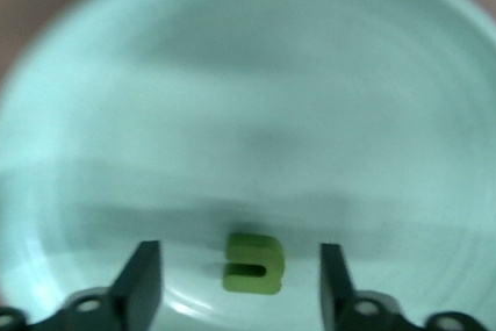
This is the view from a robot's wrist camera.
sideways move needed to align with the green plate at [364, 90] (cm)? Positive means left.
-4.4
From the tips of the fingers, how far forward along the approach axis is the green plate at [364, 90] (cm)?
0.6
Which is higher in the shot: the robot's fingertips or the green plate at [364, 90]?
the green plate at [364, 90]
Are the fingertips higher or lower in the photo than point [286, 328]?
higher
